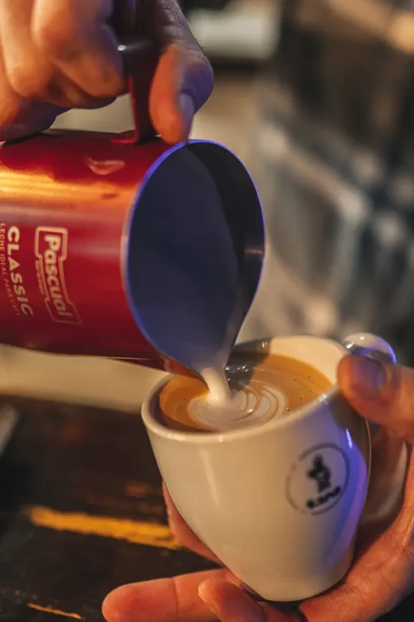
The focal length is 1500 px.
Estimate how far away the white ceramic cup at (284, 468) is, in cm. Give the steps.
Endpoints: (274, 337), (274, 601)
Physical span ≈ 9.2 cm
Span in pixels = 601 - 337 = 264 px
Distance from the camera = focal length * physical span / span in pixels = 1500 * 9.2 / 264 = 52.3 cm
